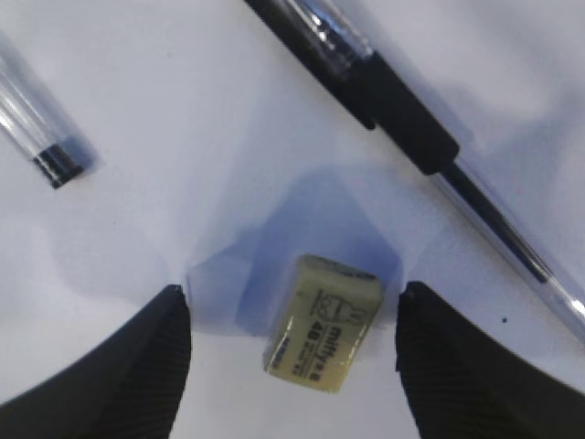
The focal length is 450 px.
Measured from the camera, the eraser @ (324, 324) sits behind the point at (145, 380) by 26 mm.
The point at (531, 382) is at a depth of 73 mm.
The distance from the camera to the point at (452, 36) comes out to 101 mm.
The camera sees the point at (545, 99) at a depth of 105 mm.
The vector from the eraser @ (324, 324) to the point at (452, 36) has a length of 75 mm.
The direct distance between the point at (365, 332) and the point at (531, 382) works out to 47 mm.
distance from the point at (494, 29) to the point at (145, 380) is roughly 104 mm
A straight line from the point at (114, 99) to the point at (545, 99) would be 101 mm long.
